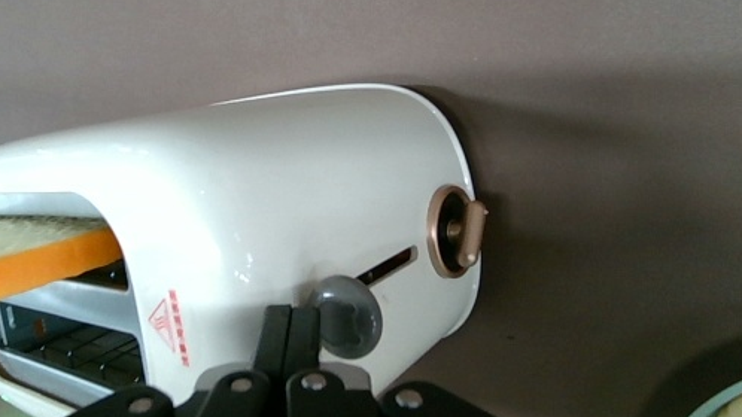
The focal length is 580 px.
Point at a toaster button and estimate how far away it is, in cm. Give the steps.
Pixel: (343, 316)
Edge pixels: (336, 276), (360, 358)
Size in pixels = sqrt((360 - 336)**2 + (358 - 276)**2) = 85 px
Physical size ~ 2.4 cm
Depth = focal length * physical size / size in pixels = 580 * 2.4 / 85 = 16.4 cm
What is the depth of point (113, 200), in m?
0.184
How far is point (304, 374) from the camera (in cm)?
11.4
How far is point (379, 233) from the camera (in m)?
0.207
